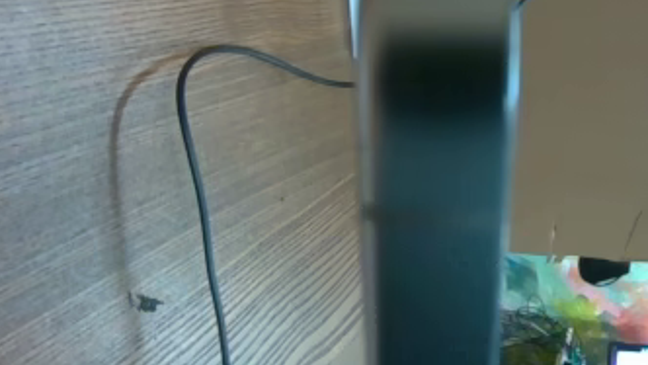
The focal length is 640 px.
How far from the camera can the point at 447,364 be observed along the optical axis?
0.176 feet

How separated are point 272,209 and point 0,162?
7.70 inches

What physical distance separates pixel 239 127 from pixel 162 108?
6.6 centimetres

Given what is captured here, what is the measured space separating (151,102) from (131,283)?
9.1 centimetres

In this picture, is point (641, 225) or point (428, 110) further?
point (641, 225)

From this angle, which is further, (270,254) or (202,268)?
(270,254)

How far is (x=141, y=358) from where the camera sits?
344 mm

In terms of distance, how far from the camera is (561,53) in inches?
32.83

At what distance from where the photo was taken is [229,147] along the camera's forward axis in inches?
15.61

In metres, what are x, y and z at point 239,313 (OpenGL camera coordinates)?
(-0.051, -0.083, -0.417)

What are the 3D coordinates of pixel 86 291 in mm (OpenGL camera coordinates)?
(-106, -50, -311)

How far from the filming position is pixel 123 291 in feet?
1.08

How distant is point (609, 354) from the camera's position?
236.3cm

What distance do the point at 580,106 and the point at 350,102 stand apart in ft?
1.50

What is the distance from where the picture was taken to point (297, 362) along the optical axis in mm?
488

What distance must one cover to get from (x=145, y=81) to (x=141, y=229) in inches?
2.90

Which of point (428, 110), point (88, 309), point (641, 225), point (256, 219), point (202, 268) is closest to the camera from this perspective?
point (428, 110)

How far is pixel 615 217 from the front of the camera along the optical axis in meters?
0.87

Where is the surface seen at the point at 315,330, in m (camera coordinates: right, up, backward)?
(-0.005, -0.117, -0.510)

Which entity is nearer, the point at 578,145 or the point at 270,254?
the point at 270,254

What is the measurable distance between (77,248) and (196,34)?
0.13 metres

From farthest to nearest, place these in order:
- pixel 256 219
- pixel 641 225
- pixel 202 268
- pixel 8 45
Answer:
1. pixel 641 225
2. pixel 256 219
3. pixel 202 268
4. pixel 8 45

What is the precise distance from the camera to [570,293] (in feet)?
8.05
